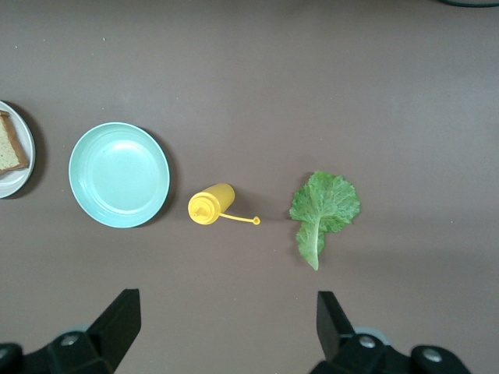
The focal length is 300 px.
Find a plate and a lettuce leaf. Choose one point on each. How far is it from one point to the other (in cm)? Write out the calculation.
Plate: pixel (118, 165), depth ≈ 57.8 cm
Lettuce leaf: pixel (326, 204), depth ≈ 53.7 cm
Difference in the image plane ≈ 39.5 cm
Depth difference = 57.8 - 53.7 = 4.1 cm
Total distance = sqrt(difference in the image plane^2 + depth difference^2) = sqrt(39.5^2 + 4.1^2) = 39.7 cm
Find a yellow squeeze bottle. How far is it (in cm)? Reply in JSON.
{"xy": [208, 206], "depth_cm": 42.2}
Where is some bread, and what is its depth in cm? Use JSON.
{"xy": [12, 156], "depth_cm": 57.3}
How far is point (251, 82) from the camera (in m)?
0.54
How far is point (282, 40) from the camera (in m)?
0.53
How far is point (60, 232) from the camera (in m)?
0.62
